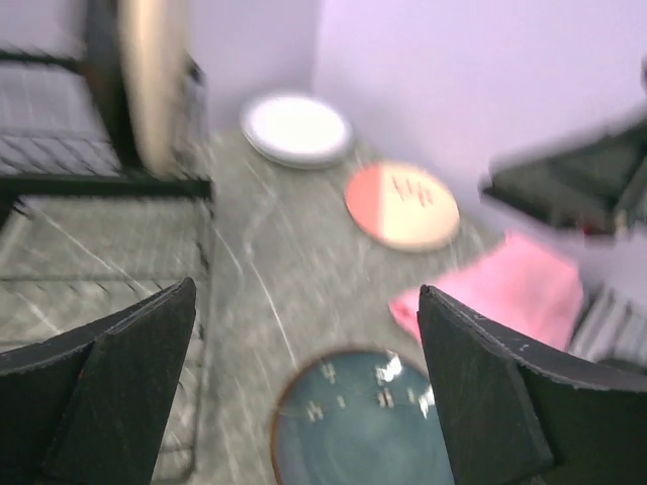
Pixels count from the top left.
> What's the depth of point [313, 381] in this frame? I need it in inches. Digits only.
18.4
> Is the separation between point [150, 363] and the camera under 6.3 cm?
no
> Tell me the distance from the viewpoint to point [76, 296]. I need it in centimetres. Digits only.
51.6
